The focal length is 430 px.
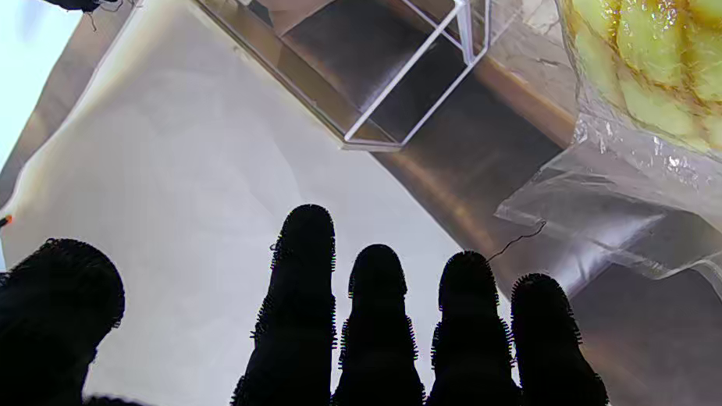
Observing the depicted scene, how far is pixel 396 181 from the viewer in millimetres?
611

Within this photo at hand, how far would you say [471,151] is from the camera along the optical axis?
56.8 cm

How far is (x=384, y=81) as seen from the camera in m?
0.684

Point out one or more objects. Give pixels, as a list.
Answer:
- bun (719,18)

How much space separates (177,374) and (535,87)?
0.710 metres

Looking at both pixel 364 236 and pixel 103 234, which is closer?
pixel 364 236

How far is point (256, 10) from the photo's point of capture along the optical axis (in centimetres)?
84.3

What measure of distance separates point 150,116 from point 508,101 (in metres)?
0.728

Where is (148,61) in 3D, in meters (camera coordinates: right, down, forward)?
(-0.461, -0.310, 0.950)

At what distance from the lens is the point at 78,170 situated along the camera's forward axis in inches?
39.61

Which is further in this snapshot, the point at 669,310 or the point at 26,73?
the point at 26,73

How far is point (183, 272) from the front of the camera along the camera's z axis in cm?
77.3

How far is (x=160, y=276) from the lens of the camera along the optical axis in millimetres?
801

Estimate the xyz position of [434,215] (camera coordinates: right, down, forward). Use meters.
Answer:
(0.101, 0.017, 0.578)

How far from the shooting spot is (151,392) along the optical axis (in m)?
0.759

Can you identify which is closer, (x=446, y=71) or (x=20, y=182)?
(x=446, y=71)

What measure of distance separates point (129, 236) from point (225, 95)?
1.114 feet

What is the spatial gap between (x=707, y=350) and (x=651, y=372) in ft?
0.198
